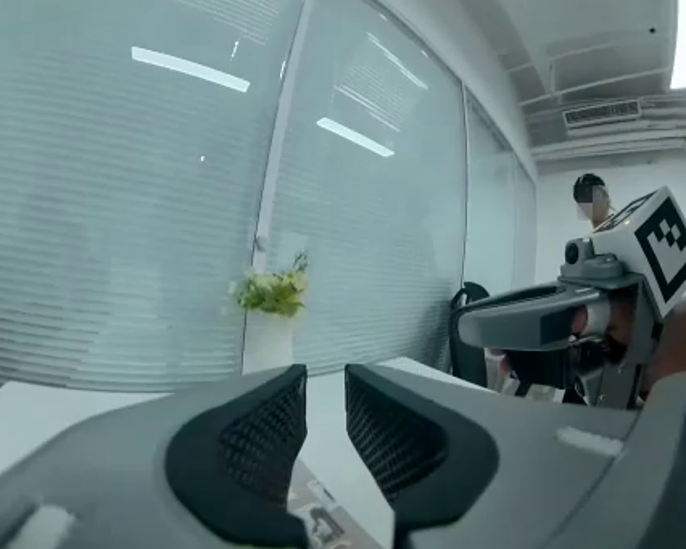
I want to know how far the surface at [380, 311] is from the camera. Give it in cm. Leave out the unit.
89.1
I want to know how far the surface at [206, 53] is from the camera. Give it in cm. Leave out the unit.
41.0
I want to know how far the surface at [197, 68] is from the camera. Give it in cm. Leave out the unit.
40.7
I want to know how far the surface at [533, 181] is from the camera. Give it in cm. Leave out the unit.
244.3
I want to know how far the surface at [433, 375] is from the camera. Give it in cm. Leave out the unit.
80.9
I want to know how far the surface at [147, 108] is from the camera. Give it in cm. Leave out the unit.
36.3
